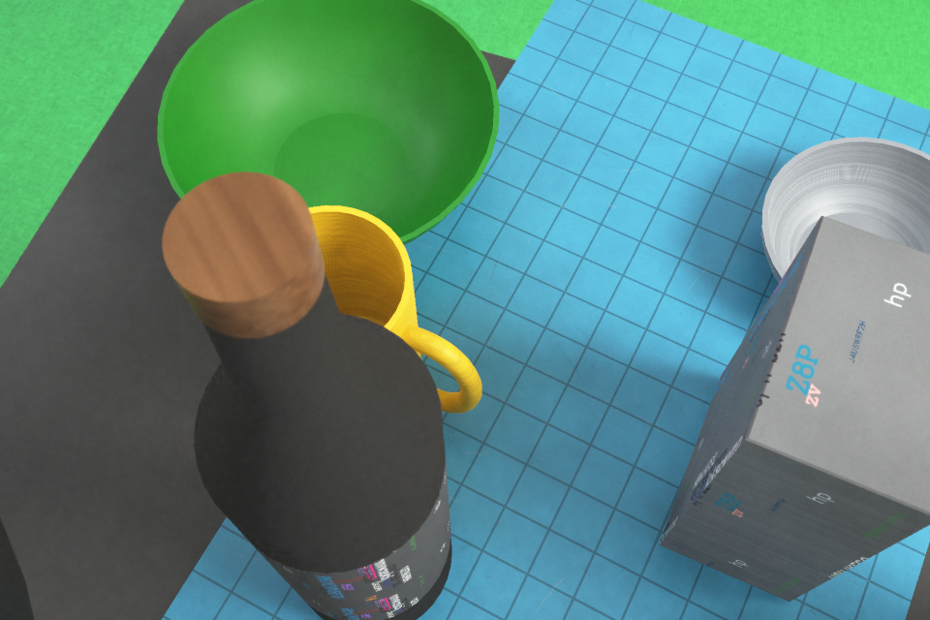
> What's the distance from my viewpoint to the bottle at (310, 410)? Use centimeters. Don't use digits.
Twenty-four centimetres.
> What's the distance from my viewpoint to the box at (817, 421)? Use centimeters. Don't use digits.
Thirty-two centimetres.
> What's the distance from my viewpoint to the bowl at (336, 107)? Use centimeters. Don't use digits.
Fifty-seven centimetres.
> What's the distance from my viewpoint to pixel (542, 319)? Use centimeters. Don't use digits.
Fifty-two centimetres.
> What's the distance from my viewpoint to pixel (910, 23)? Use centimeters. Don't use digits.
One hundred fifty centimetres.
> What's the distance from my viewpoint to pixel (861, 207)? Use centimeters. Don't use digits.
Fifty-four centimetres.
